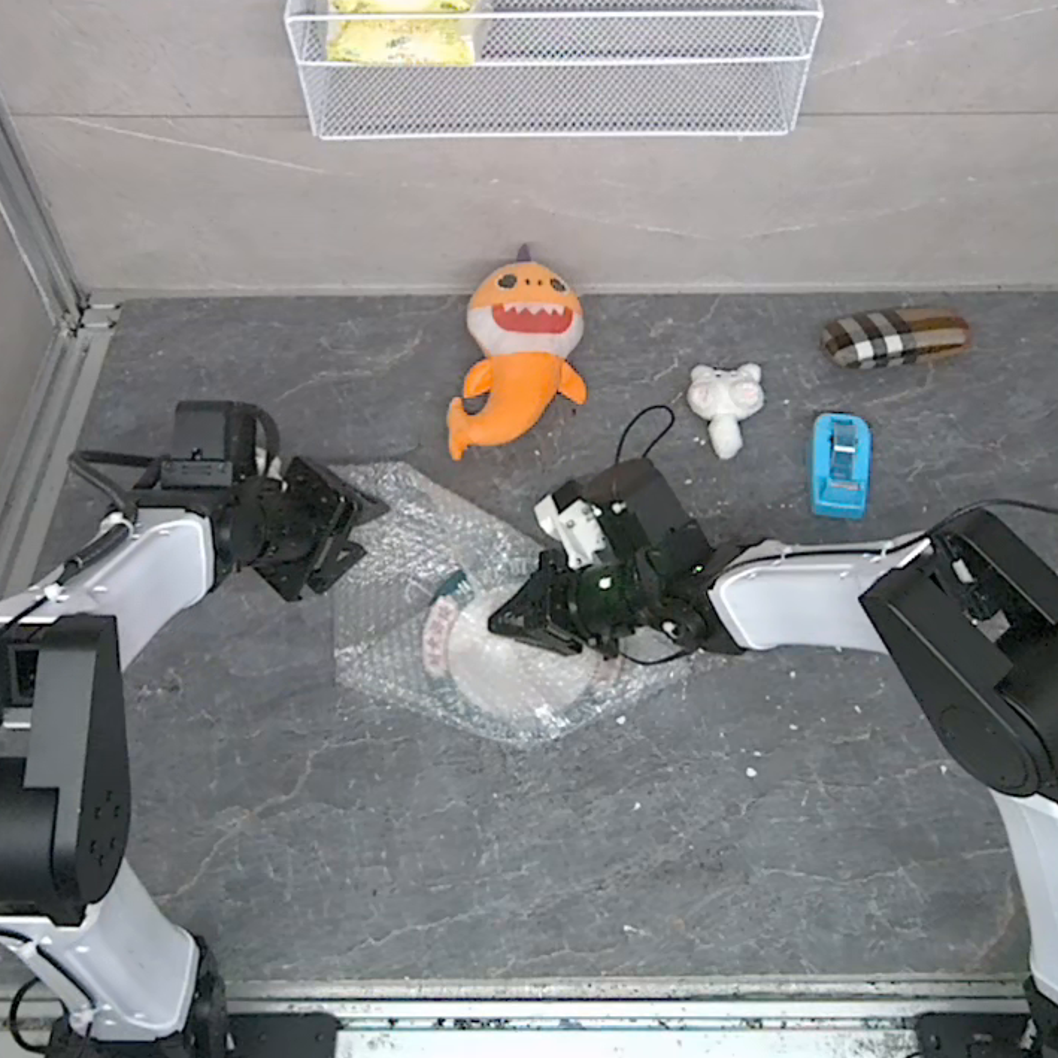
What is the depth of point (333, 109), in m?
0.98
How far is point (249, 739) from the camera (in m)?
0.91
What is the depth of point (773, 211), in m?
1.17
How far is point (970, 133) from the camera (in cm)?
109.9
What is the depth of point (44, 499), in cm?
108.2
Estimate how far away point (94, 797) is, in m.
0.48
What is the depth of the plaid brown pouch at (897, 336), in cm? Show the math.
Actual span ≈ 17.0 cm
Edges: (819, 336), (975, 336)
Apparent span = 975 - 819 = 156 px
Focal length ≈ 1090 px
Distance = focal length · actual span / apparent span = 1090 · 17.0 / 156 = 118.8 cm
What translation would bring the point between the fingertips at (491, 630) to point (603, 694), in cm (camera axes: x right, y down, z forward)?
9.5, 4.3, -4.8
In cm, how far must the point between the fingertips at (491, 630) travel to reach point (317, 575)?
17.8
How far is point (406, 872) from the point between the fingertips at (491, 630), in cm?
20.7
